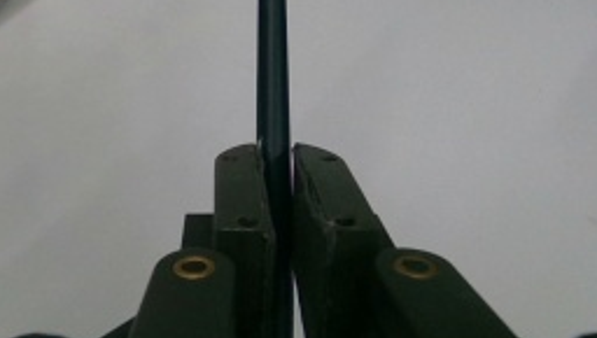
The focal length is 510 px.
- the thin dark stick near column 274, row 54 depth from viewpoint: 93 millimetres
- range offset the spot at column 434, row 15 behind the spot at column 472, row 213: 36 millimetres
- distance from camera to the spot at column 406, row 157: 190 millimetres
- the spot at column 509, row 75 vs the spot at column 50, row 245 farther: The spot at column 509, row 75
